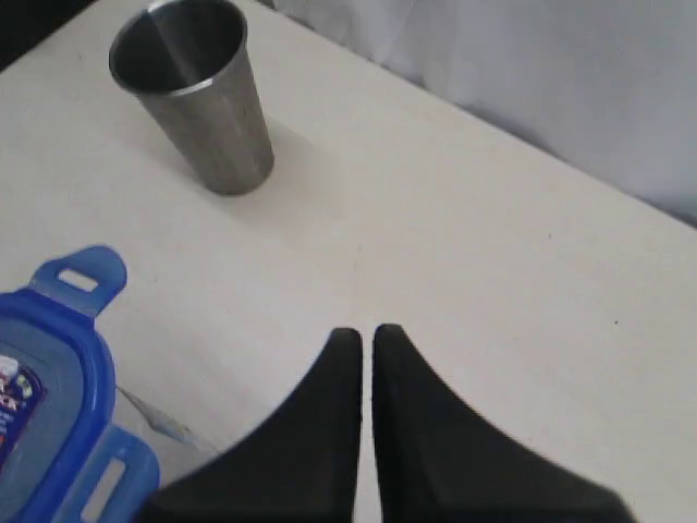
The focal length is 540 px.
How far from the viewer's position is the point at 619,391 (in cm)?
32.7

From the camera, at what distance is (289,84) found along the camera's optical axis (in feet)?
1.593

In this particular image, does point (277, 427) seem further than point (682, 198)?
No

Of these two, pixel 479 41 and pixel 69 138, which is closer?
pixel 479 41

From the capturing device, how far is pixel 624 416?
1.050 ft

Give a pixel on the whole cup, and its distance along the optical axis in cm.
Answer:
(202, 98), 32.9 cm

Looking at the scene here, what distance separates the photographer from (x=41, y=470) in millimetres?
172

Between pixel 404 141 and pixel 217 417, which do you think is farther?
pixel 404 141

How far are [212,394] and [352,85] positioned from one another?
28.3 centimetres

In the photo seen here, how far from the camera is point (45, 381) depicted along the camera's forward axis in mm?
184

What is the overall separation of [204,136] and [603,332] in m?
0.292

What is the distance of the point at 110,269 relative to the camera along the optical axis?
8.03 inches

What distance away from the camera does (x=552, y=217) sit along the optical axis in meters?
0.390

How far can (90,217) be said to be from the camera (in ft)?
1.450

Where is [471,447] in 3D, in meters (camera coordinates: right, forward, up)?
(0.016, 0.068, -0.026)

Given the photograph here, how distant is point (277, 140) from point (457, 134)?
0.151 meters

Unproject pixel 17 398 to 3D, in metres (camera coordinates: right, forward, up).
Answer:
(-0.111, 0.182, -0.053)

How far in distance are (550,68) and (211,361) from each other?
12.09 inches
